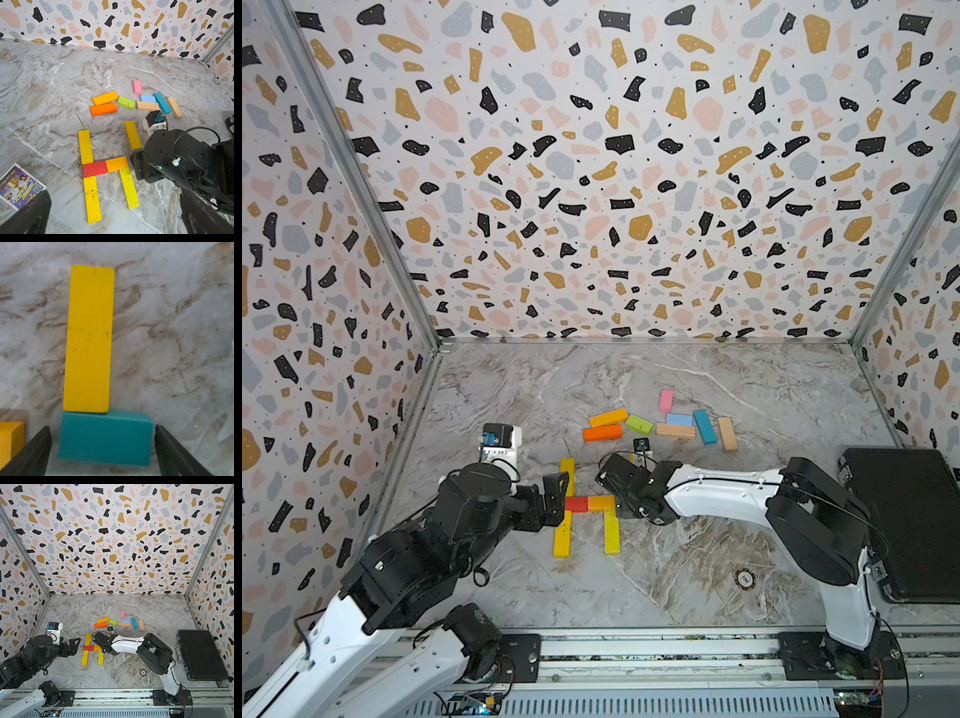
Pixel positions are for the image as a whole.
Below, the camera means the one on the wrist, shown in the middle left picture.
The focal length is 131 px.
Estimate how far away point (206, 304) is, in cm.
10.6
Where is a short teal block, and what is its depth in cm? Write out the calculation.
Position in the image: (105, 439)
Edges: (60, 433), (151, 440)
Apparent span = sqrt((151 - 60)**2 + (440 - 433)**2) = 91 px
True span ~ 6.0 cm
Distance = focal length * true span / apparent span = 131 * 6.0 / 91 = 8.6 cm
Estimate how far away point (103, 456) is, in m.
0.085
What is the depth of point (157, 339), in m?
0.103
